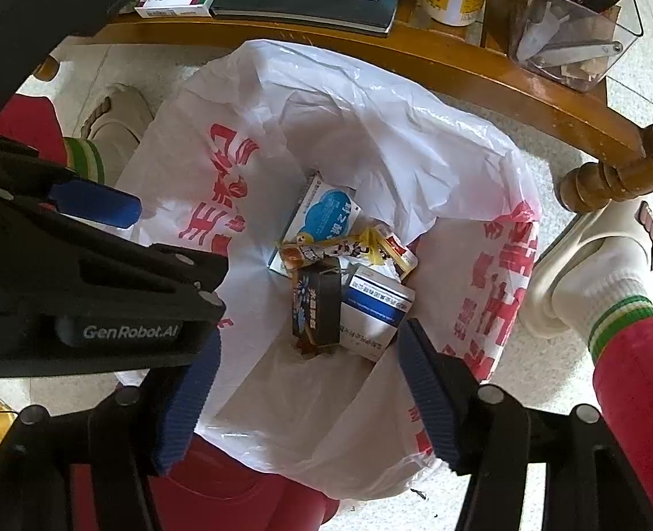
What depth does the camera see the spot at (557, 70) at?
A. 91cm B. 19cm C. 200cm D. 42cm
B
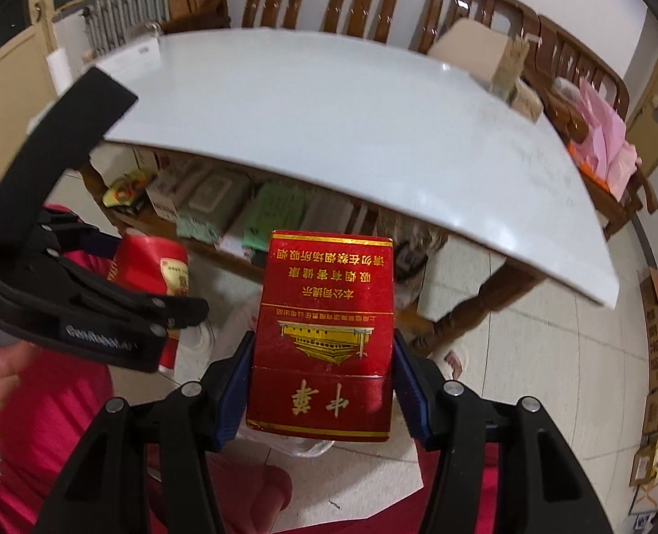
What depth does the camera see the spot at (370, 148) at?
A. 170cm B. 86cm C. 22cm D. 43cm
C
